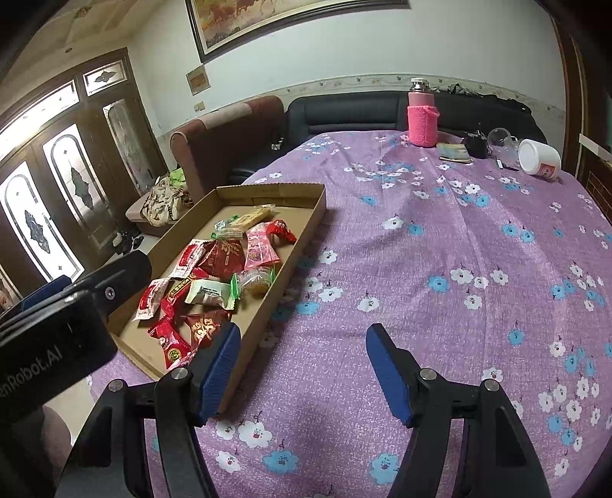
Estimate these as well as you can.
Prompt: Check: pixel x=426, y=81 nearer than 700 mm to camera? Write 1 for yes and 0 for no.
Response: 1

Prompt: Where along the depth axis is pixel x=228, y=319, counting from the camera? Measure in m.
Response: about 0.220 m

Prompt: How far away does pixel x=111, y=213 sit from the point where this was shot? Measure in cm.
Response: about 218.5 cm

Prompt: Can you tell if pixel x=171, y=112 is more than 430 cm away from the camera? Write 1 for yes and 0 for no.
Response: 0

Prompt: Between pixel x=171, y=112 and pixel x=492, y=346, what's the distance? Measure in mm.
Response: about 3342 mm

